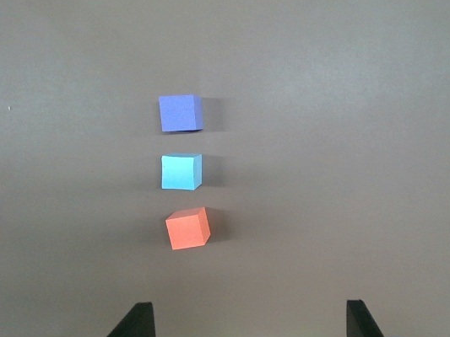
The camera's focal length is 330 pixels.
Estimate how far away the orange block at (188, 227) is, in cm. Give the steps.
Actual span ≈ 7.6 cm
Opposite edges: (168, 232), (208, 224)
Apparent span = sqrt((208 - 168)^2 + (232 - 224)^2) = 41 px
Depth = focal length * actual span / apparent span = 330 * 7.6 / 41 = 61.2 cm
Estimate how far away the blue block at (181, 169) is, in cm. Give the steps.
Actual span ≈ 6.2 cm
Opposite edges: (181, 154), (181, 189)
Apparent span = 189 - 154 = 35 px
Depth = focal length * actual span / apparent span = 330 * 6.2 / 35 = 58.5 cm
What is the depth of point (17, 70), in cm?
60.8
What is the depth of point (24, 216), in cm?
66.9
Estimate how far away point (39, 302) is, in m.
0.711
